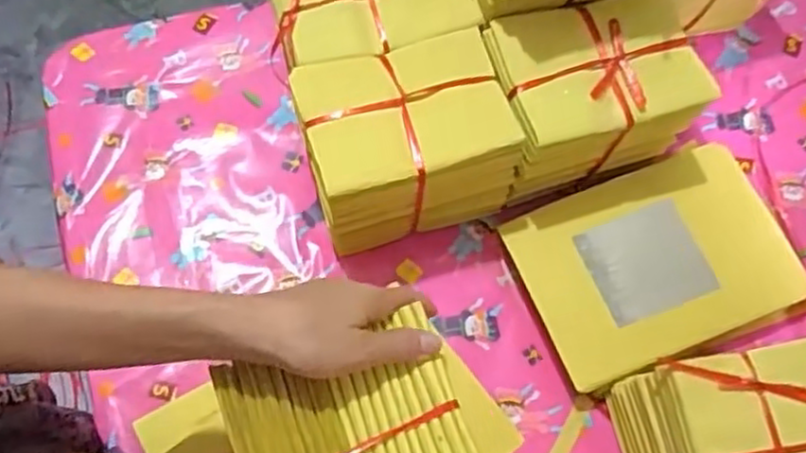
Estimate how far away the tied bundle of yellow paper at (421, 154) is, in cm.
63.2
